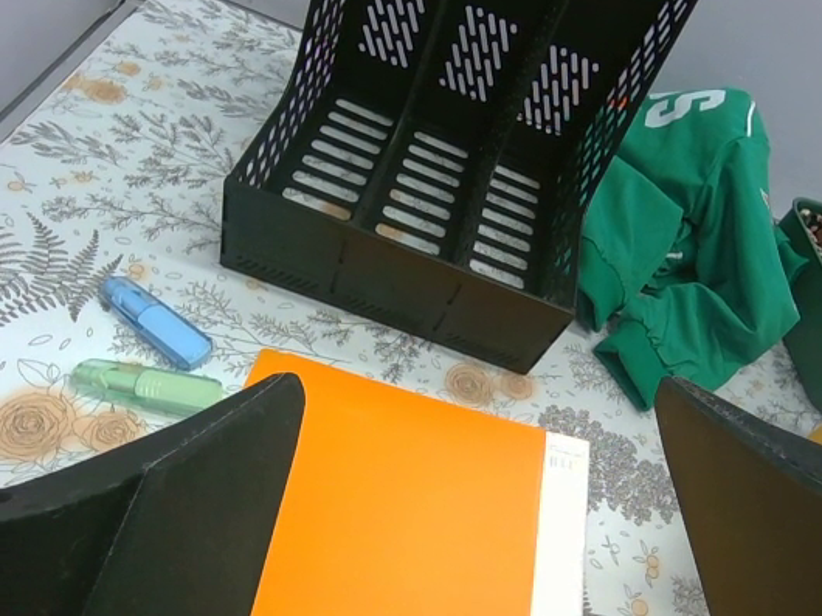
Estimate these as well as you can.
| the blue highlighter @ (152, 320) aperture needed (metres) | 0.026 |
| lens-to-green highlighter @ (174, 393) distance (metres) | 0.373 |
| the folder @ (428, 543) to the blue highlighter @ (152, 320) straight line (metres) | 0.230 |
